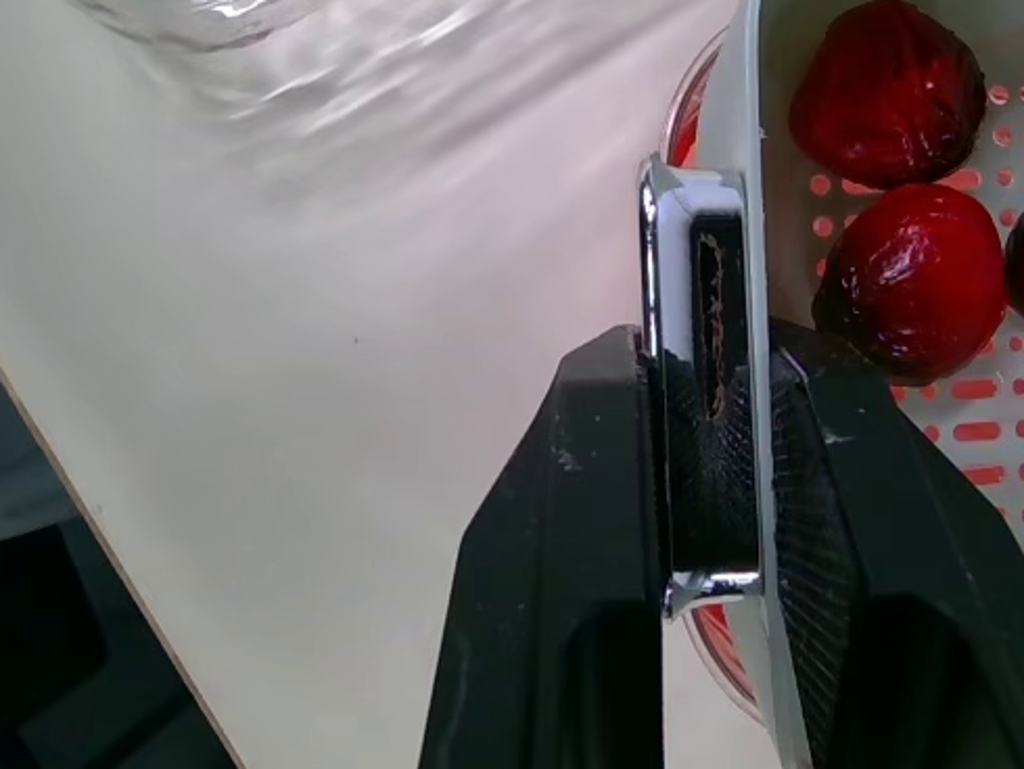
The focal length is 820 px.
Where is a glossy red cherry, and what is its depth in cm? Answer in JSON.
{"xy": [891, 99], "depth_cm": 12.9}
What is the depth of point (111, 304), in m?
0.206
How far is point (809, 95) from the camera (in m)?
0.135
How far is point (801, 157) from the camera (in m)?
0.142
